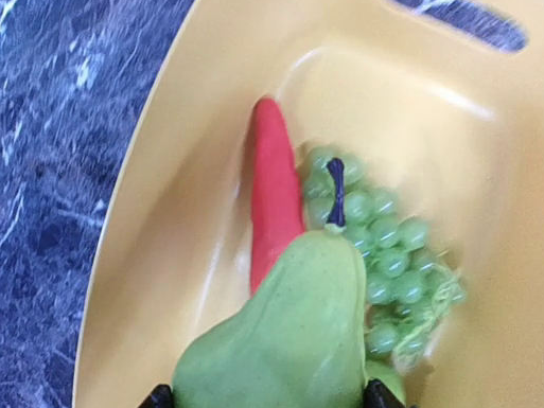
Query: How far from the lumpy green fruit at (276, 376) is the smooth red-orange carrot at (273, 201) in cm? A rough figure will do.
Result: 14 cm.
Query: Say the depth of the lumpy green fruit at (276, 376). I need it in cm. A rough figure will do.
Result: 7 cm.
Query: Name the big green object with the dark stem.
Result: A pear
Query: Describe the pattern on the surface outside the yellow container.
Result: It is dark blue with a marbled pattern of pale streaks.
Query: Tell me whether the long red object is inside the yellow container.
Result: Yes, it is
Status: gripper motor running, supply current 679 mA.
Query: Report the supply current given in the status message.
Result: The supply current is 679 mA.
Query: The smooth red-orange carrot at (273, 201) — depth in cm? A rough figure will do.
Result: 21 cm.
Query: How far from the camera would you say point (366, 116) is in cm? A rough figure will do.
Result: 23 cm.
